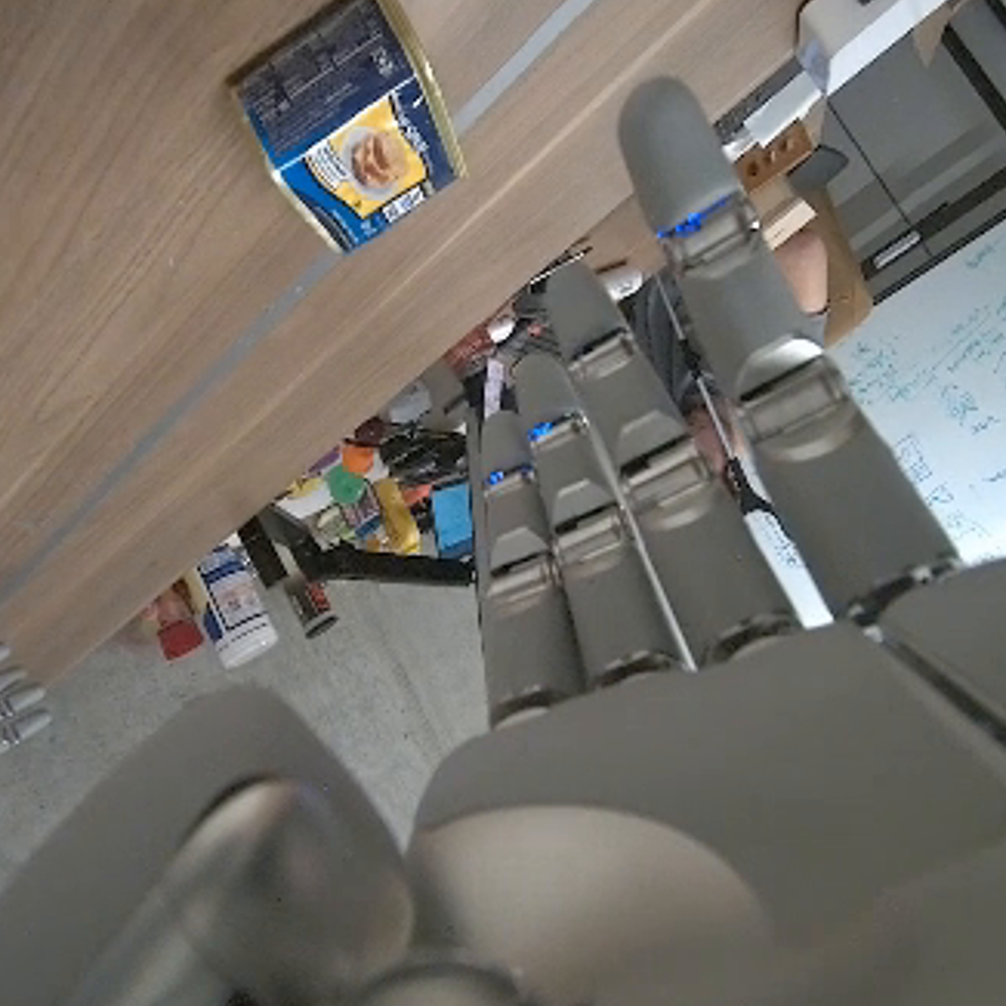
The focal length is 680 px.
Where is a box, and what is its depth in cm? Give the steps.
Location: (356, 118)
Opposite edges: (275, 174), (428, 65)
Span in pixels = √((428 - 275)² + (174 - 65)²) = 188 px
True span ≈ 7.9 cm
Depth = focal length · true span / span in pixels = 680 · 7.9 / 188 = 28.6 cm
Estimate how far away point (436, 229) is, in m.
0.510
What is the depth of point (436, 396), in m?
1.307
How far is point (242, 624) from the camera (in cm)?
126.7
